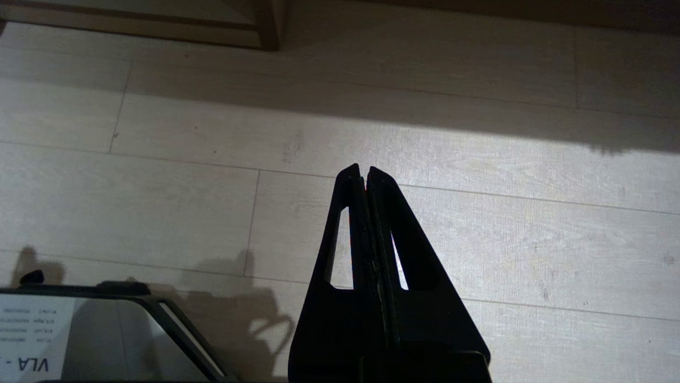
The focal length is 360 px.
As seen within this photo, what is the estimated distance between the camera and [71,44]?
0.735 meters

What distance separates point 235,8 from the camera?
67.8 centimetres

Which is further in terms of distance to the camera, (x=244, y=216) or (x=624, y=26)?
(x=624, y=26)

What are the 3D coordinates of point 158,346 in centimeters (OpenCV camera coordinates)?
(-19.6, 16.7, 39.1)

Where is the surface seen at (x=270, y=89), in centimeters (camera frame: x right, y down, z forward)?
(-14.0, -20.6, 73.1)

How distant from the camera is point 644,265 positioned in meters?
0.687

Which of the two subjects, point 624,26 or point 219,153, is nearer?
point 219,153

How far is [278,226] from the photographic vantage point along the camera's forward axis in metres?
0.677

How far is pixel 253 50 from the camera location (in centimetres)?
74.7

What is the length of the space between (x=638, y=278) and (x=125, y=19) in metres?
1.087

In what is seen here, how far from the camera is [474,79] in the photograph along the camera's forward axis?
2.462 feet

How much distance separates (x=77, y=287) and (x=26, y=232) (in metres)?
0.354

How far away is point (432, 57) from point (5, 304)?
77.8 cm

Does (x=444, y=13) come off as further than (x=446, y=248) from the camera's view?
Yes

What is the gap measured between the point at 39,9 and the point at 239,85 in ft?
1.313

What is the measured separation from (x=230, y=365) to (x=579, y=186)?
2.398 ft

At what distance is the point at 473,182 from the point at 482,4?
1.305 feet

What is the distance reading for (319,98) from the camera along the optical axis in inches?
28.79

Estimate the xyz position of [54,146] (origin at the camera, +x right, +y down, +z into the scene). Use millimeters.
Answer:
(-548, -87, 690)

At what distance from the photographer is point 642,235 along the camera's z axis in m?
0.699

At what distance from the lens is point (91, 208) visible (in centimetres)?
66.8
